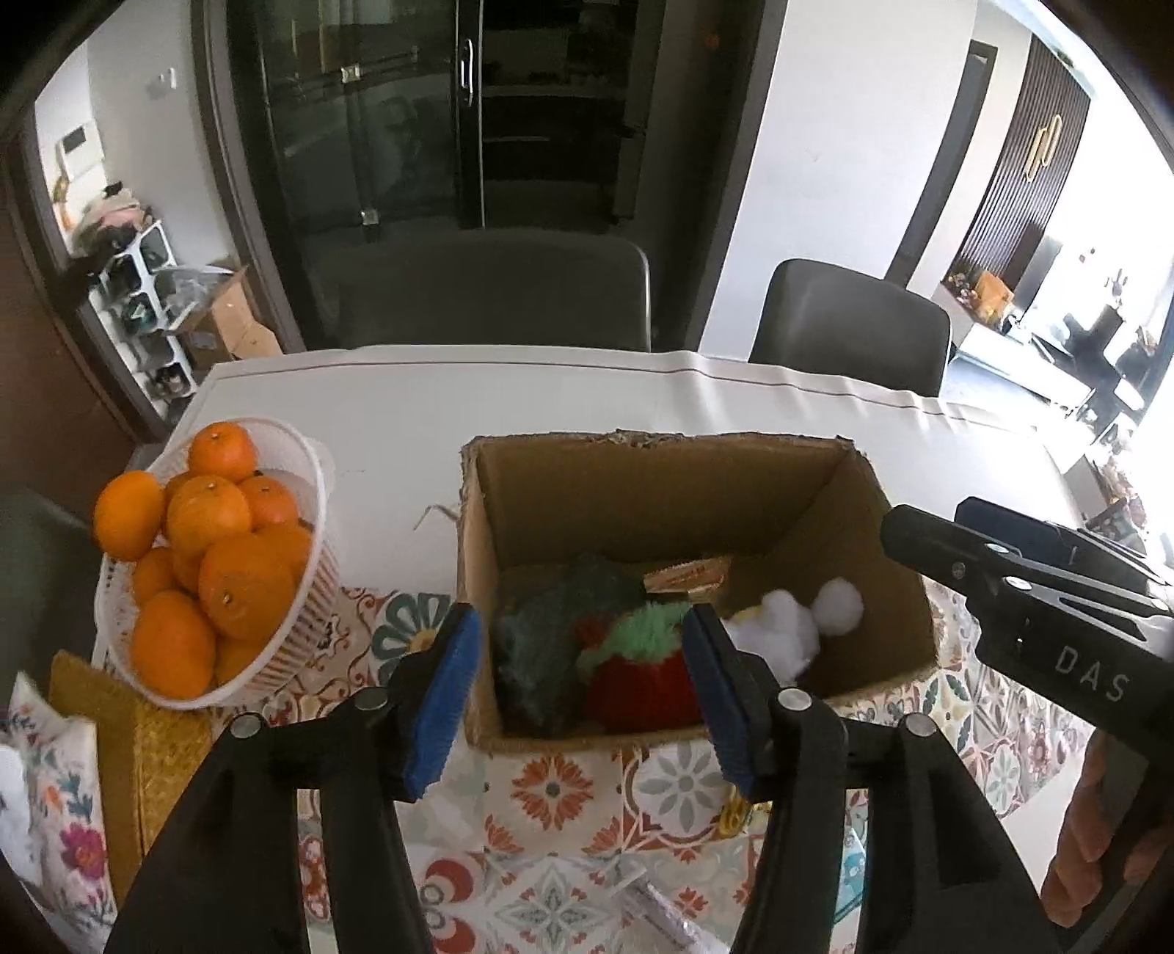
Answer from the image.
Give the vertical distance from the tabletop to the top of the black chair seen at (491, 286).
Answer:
11.3 cm
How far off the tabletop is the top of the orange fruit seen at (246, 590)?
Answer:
12.0 cm
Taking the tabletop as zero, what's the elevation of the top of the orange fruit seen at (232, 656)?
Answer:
7.5 cm
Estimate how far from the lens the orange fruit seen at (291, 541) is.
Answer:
27.0 cm
